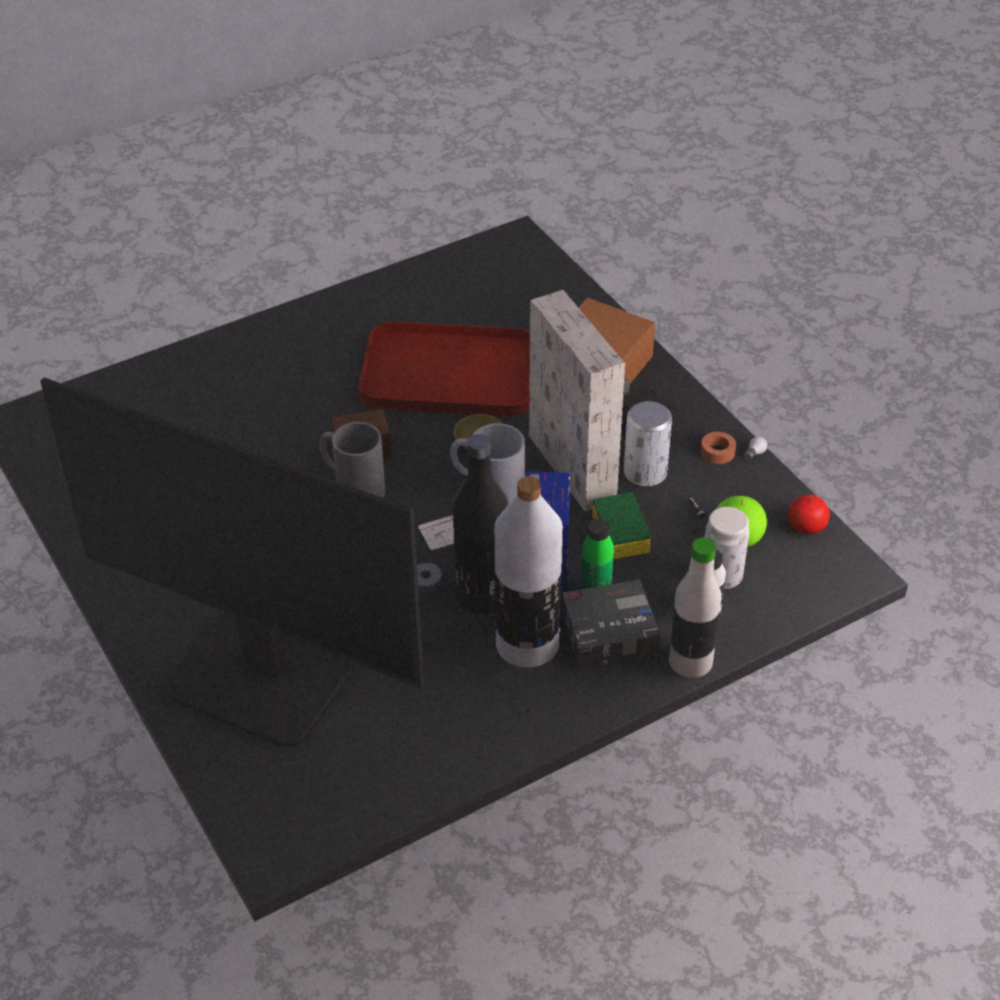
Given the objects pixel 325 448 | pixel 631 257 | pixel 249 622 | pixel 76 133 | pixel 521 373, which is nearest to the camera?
pixel 249 622

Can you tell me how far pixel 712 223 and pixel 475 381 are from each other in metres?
1.60

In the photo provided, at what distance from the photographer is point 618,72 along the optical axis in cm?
467.2

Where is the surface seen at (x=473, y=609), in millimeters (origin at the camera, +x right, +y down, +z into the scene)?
(-38, 155, 2406)

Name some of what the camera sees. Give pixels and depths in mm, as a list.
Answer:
- can (647, 443): 2521 mm
- box (610, 624): 2340 mm

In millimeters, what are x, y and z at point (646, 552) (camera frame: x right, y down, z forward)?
(215, 77, 2489)

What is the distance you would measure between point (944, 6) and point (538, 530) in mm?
3347

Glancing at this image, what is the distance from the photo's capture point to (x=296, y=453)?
104.20 inches

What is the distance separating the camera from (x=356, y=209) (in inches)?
166.47

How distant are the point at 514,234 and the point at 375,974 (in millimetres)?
1298

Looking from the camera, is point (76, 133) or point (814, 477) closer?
point (814, 477)

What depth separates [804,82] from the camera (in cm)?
463.1

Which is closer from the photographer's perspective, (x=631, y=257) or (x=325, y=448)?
(x=325, y=448)

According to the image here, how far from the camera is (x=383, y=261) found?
160.56 inches

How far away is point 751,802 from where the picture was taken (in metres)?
2.98

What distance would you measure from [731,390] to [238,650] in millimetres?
1700

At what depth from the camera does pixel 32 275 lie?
4.05m

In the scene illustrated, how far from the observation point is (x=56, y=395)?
2098 mm
